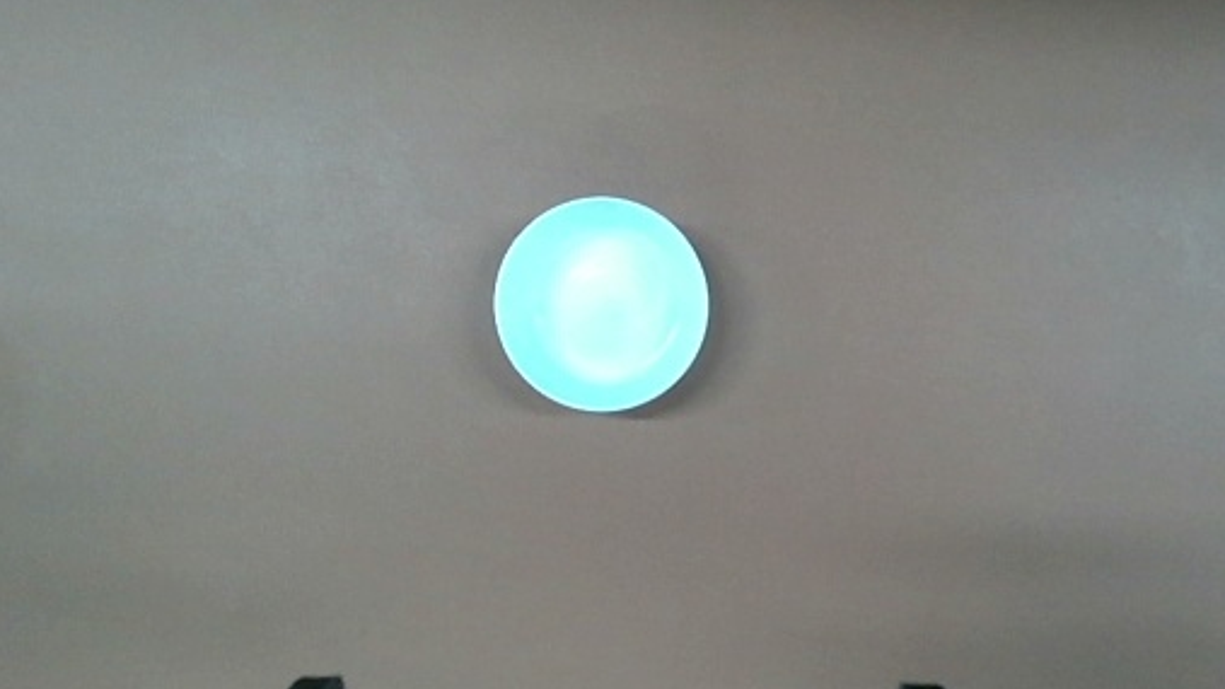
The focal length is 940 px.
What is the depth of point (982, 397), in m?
0.561
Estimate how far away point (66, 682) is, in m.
0.573
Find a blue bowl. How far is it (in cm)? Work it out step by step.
Position in the image: (602, 286)
Opposite edges: (526, 227), (678, 379)
Apparent span = √((678 − 526)² + (379 − 227)²) = 215 px
Physical span ≈ 12.2 cm
Distance = focal length × physical span ÷ apparent span = 940 × 12.2 ÷ 215 = 53.3 cm
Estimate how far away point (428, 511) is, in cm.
56.7
